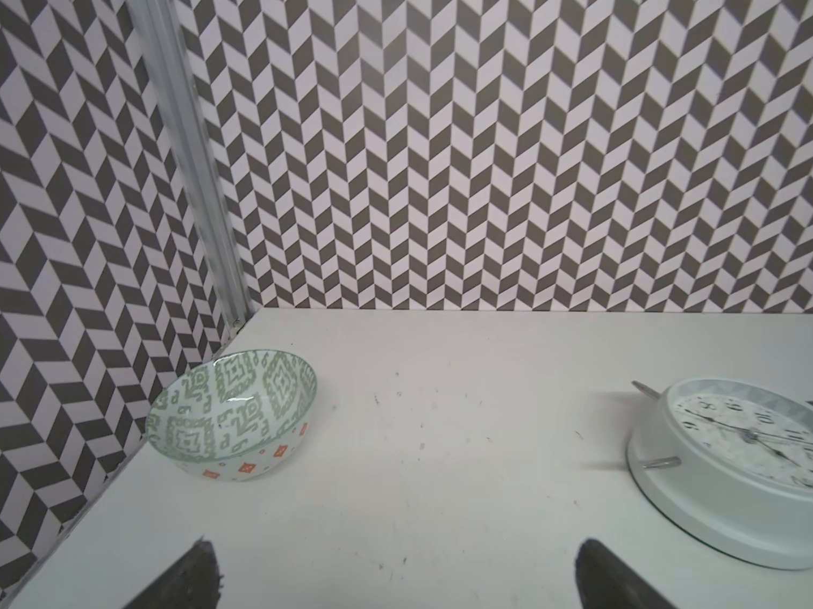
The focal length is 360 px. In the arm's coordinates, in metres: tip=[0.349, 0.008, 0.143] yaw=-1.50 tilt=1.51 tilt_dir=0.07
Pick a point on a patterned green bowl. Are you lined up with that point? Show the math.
Patterned green bowl: at (230, 414)
Spot straight below the gripper: below the picture
Error right in the picture ≈ -0.128 m
Error up in the picture ≈ 0.193 m
Picture right, in the arm's axes = (cos(yaw), sin(yaw)) = (cos(-1.50), sin(-1.50)) = (0.071, -0.997)
Picture up, in the arm's axes = (-sin(yaw), cos(yaw)) = (0.997, 0.071)
Move = error right × picture right + error up × picture up = -0.128 × (0.071, -0.997) + 0.193 × (0.997, 0.071) = (0.183, 0.141) m
Goal = tip + move = (0.349, 0.008) + (0.183, 0.141) = (0.532, 0.149) m
Distance to move = √(0.183² + 0.141²) = 0.231 m
Lined up (within 0.02 m)? 0.231 ≥ 0.02, so no
